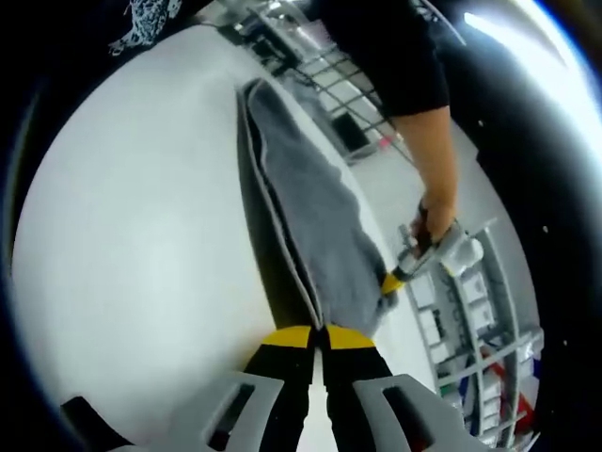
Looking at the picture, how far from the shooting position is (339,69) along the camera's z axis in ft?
13.076

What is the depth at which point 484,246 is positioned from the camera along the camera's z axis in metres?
1.726

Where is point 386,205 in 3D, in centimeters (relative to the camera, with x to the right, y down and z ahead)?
(101.8, -42.3, 268.5)

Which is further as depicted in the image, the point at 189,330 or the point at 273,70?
the point at 273,70

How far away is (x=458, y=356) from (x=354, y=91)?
218.71 inches

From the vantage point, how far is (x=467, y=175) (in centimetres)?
220.1

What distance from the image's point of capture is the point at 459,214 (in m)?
2.246

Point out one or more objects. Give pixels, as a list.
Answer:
- towel [315,221]

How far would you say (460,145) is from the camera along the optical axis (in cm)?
215.6

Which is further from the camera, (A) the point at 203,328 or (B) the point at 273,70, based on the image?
(B) the point at 273,70

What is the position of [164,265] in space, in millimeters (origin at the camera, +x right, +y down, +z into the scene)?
(-64, 13, 67)

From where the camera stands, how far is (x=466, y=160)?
214.8 cm

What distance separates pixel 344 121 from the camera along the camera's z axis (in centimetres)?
346.1

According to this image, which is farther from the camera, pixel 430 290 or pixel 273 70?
pixel 430 290

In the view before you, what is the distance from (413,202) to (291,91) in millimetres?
2253

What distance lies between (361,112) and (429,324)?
4.099 m

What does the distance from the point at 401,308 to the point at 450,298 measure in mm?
2290

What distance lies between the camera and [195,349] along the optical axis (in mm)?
62
